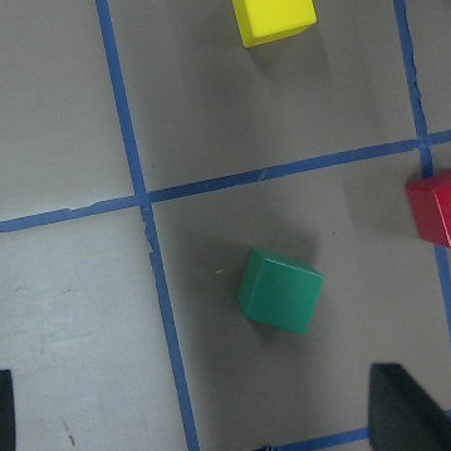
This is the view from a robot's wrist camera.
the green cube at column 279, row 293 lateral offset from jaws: 94 mm to the right
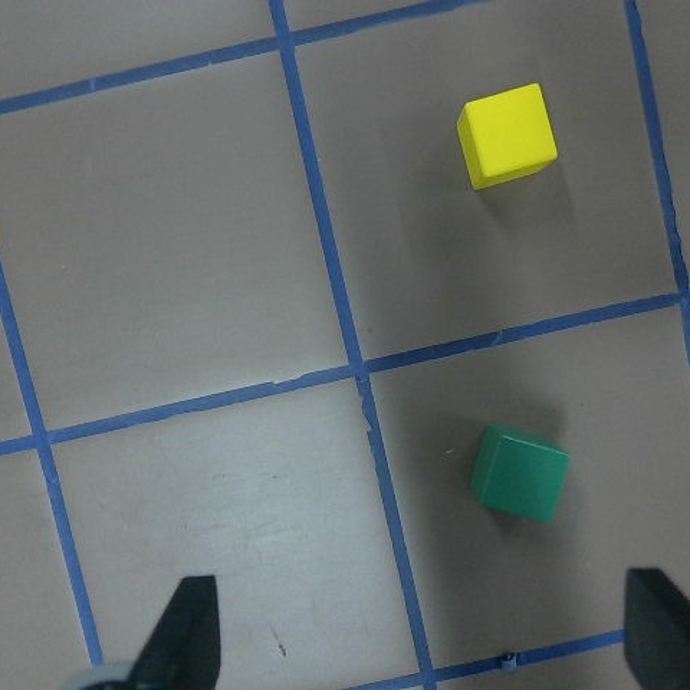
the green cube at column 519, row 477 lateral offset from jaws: 90 mm to the right
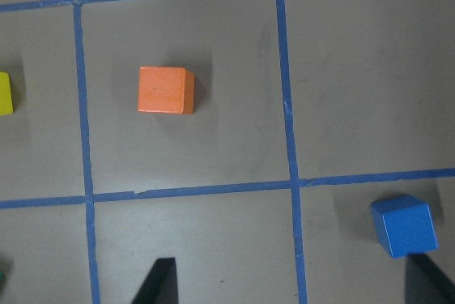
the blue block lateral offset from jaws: 135 mm to the right
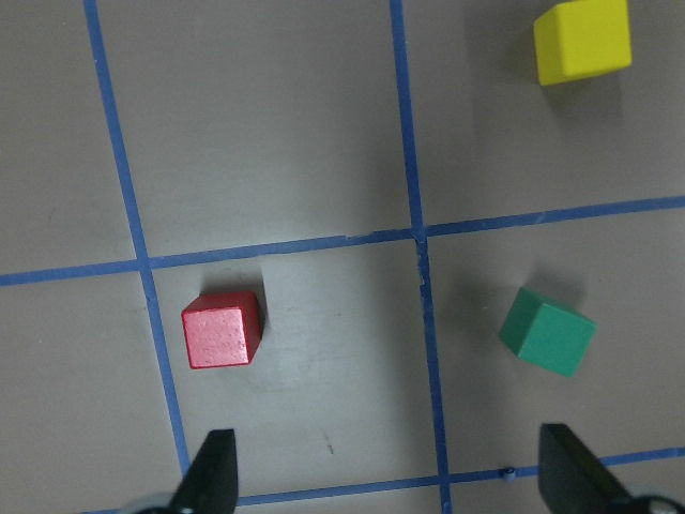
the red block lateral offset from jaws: 110 mm to the left
